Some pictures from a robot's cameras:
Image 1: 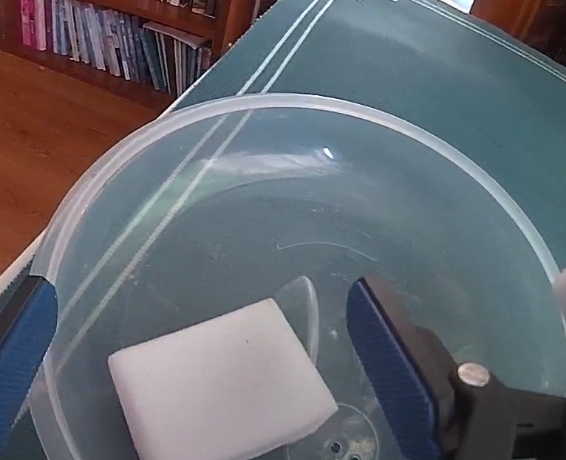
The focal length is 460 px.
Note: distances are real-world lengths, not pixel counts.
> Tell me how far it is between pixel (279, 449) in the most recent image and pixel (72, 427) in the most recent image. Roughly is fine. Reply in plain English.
Taking depth into account, pixel (279, 449) in the most recent image and pixel (72, 427) in the most recent image are 7 centimetres apart.
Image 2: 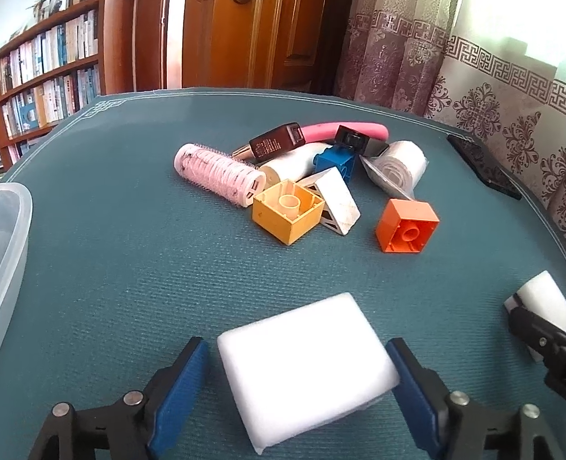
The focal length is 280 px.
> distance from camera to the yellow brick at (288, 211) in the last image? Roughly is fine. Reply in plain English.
The image puts the yellow brick at (288, 211) in the last image at a depth of 16 centimetres.
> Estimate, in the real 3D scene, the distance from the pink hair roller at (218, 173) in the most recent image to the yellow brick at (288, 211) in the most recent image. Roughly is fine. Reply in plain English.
Taking depth into account, the pink hair roller at (218, 173) in the most recent image and the yellow brick at (288, 211) in the most recent image are 6 centimetres apart.
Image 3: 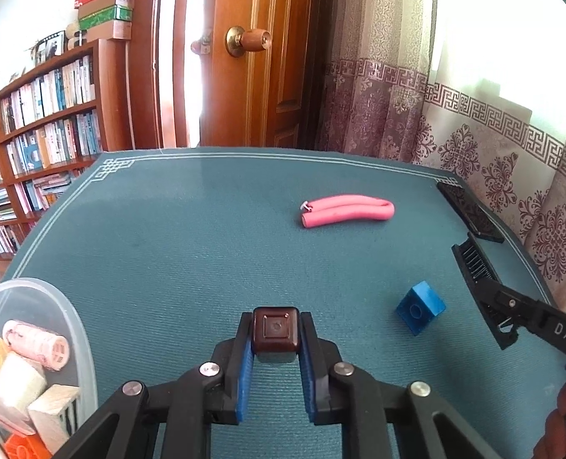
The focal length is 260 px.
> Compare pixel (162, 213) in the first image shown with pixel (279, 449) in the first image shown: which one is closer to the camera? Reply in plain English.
Between pixel (279, 449) in the first image shown and pixel (162, 213) in the first image shown, the nearer to the camera turns out to be pixel (279, 449) in the first image shown.
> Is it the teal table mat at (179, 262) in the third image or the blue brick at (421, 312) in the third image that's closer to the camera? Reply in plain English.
Of the two, the teal table mat at (179, 262) in the third image and the blue brick at (421, 312) in the third image, the one nearest the camera is the blue brick.
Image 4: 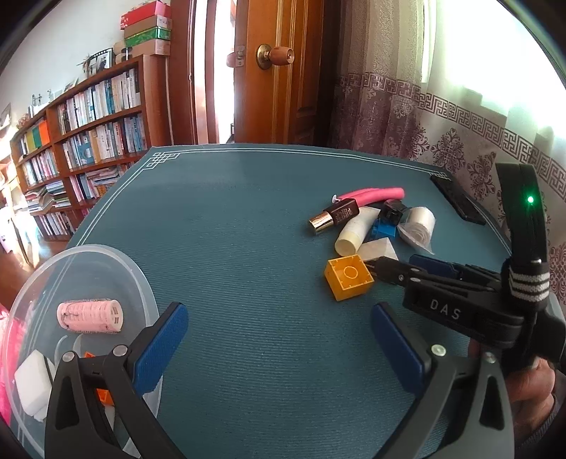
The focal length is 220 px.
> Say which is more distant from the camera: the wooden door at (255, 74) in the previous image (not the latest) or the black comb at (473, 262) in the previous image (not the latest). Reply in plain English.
When the wooden door at (255, 74) in the previous image (not the latest) and the black comb at (473, 262) in the previous image (not the latest) are compared by camera distance, the farther is the wooden door.
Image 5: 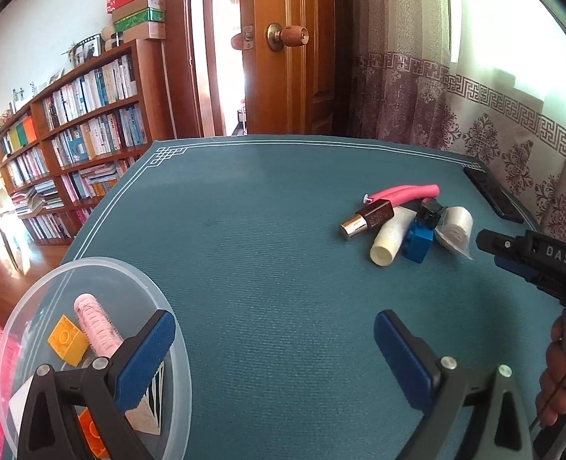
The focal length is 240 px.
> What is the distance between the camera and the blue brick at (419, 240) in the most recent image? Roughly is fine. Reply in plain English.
The estimated depth of the blue brick at (419, 240) in the most recent image from the camera is 20 centimetres.
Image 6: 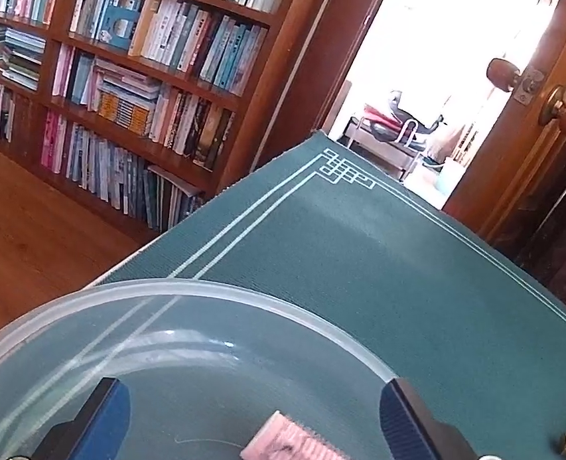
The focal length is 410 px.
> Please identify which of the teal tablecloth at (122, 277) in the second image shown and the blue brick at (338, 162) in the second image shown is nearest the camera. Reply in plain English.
Of the teal tablecloth at (122, 277) in the second image shown and the blue brick at (338, 162) in the second image shown, nearest the camera position is the teal tablecloth.
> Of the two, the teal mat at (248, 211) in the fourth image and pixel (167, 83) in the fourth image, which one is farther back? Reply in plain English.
Checking the teal mat at (248, 211) in the fourth image against pixel (167, 83) in the fourth image, the farther from the camera turns out to be pixel (167, 83) in the fourth image.
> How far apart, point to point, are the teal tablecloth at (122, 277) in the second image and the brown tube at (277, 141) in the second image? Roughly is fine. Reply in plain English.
The distance from the teal tablecloth at (122, 277) in the second image to the brown tube at (277, 141) in the second image is 14 centimetres.
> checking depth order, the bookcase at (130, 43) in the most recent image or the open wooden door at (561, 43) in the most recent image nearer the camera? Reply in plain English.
Depth-wise, of the bookcase at (130, 43) in the most recent image and the open wooden door at (561, 43) in the most recent image, the nearer is the open wooden door.
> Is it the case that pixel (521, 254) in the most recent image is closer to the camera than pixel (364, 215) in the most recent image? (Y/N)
N.
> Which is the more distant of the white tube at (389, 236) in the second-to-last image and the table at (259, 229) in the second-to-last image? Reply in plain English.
Comparing the table at (259, 229) in the second-to-last image and the white tube at (389, 236) in the second-to-last image, the more distant object is the table.
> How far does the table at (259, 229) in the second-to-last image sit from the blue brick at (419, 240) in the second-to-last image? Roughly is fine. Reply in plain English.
Measured point to point, the blue brick at (419, 240) in the second-to-last image and the table at (259, 229) in the second-to-last image are 16 centimetres apart.
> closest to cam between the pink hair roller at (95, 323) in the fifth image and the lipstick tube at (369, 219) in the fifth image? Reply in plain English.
In the depth comparison of the pink hair roller at (95, 323) in the fifth image and the lipstick tube at (369, 219) in the fifth image, the closer one is the pink hair roller.
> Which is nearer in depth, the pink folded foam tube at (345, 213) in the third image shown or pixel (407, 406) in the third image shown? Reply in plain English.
Comparing how far the pink folded foam tube at (345, 213) in the third image shown and pixel (407, 406) in the third image shown are from the camera, the nearer is pixel (407, 406) in the third image shown.
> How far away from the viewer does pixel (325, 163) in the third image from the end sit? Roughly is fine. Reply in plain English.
Relative to the camera, pixel (325, 163) in the third image from the end sits at a depth of 38 centimetres.
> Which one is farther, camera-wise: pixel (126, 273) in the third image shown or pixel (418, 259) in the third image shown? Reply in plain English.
Looking at pixel (126, 273) in the third image shown and pixel (418, 259) in the third image shown, the one further back is pixel (418, 259) in the third image shown.
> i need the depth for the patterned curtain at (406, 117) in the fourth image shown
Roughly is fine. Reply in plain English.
Relative to the camera, the patterned curtain at (406, 117) in the fourth image shown sits at a depth of 43 centimetres.
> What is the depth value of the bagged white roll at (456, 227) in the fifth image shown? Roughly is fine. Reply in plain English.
The bagged white roll at (456, 227) in the fifth image shown is at a depth of 20 centimetres.
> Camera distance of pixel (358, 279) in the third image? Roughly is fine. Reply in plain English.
The image puts pixel (358, 279) in the third image at a depth of 22 centimetres.
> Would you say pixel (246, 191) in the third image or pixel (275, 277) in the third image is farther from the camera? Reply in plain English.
Between pixel (246, 191) in the third image and pixel (275, 277) in the third image, the more distant from the lens is pixel (246, 191) in the third image.
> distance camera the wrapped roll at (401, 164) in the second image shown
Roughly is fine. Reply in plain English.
Relative to the camera, the wrapped roll at (401, 164) in the second image shown sits at a depth of 20 centimetres.
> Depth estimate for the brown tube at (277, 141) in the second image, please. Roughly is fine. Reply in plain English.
The distance from the camera to the brown tube at (277, 141) in the second image comes out to 19 centimetres.
